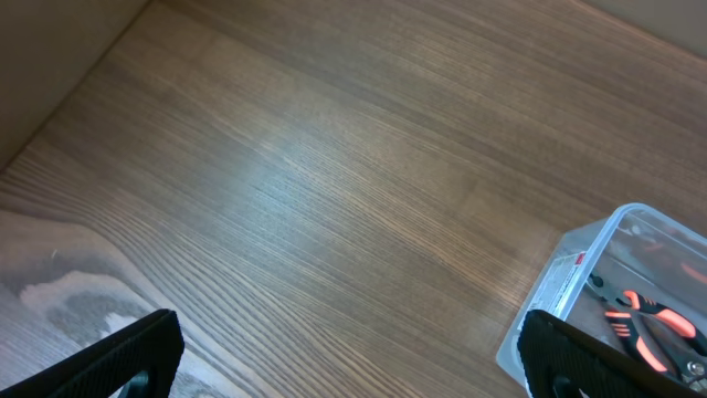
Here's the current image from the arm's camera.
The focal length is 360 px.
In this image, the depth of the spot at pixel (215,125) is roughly 16.6 in.
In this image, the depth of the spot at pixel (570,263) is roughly 12.0 in.
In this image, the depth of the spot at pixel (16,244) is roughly 15.5 in.
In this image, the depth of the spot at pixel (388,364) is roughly 14.1 in.
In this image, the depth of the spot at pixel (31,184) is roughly 16.1 in.
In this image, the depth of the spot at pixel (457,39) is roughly 17.5 in.
